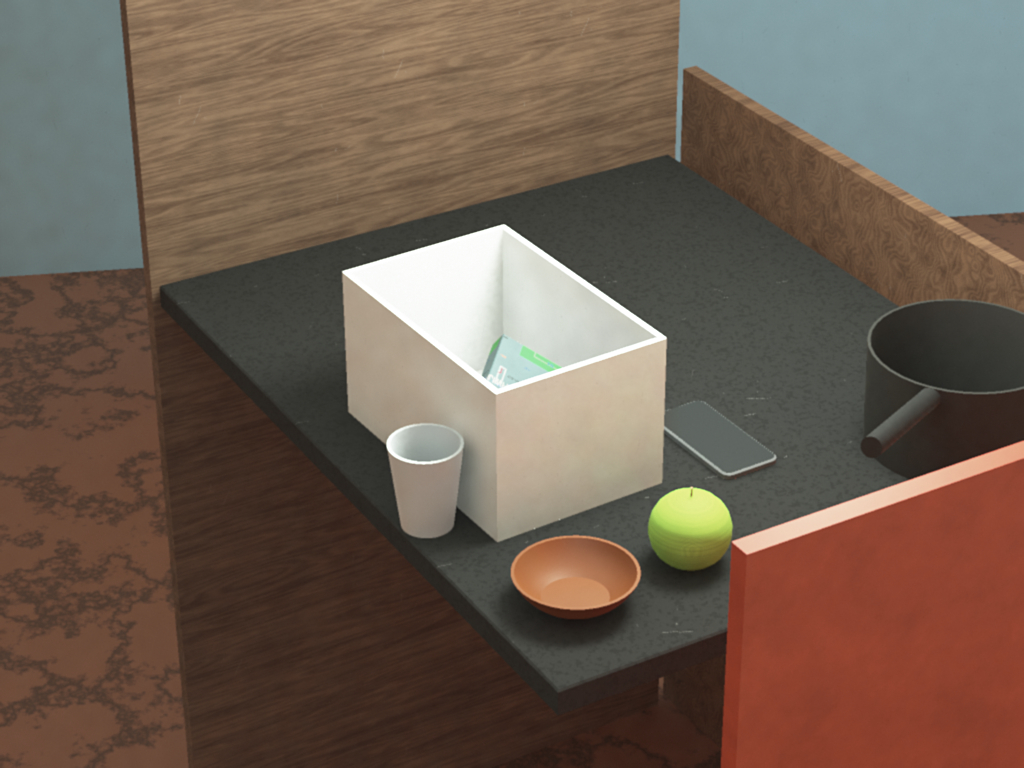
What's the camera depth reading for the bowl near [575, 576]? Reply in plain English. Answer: From the lens, the bowl near [575, 576] is about 2.37 meters away.
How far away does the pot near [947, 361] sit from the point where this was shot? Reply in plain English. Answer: The camera is separated from the pot near [947, 361] by 2.65 meters.
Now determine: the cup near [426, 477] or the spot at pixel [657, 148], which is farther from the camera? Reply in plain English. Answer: In terms of distance to the camera, between the cup near [426, 477] and the spot at pixel [657, 148] the larger belongs to the spot at pixel [657, 148].
